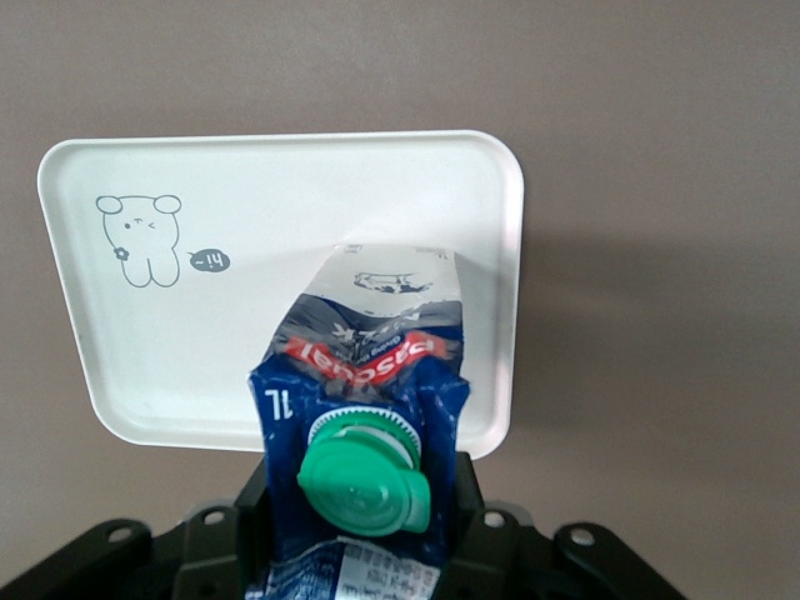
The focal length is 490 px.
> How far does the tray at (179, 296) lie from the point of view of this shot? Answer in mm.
333 millimeters or so.
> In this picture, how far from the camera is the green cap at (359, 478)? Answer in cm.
Close to 11.4 centimeters.
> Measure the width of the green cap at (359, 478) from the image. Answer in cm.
About 3.0 centimeters.
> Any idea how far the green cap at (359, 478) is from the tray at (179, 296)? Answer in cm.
The distance is about 26.6 centimeters.
